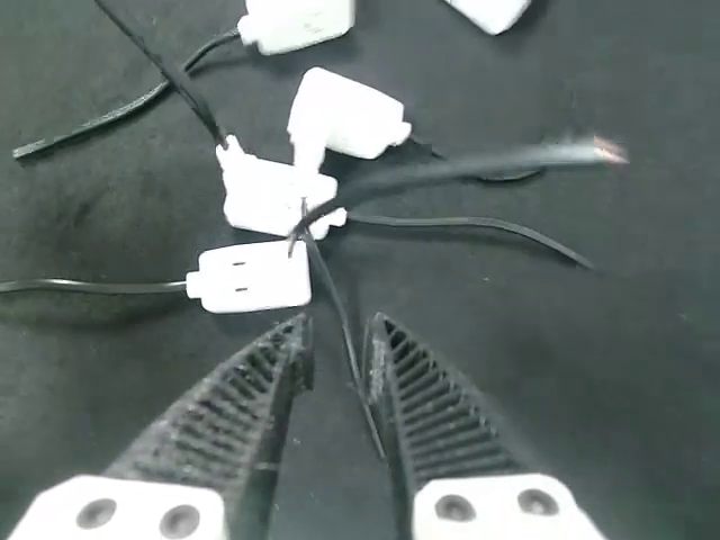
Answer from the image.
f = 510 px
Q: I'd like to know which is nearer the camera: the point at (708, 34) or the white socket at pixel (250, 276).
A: the white socket at pixel (250, 276)
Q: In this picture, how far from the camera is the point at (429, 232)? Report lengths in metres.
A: around 0.260 metres
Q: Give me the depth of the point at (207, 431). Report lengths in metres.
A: around 0.090 metres
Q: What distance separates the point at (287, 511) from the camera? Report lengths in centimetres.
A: around 23.2 centimetres
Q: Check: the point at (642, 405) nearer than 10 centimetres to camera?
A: no
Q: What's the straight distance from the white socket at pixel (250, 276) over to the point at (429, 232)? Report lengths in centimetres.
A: around 9.3 centimetres
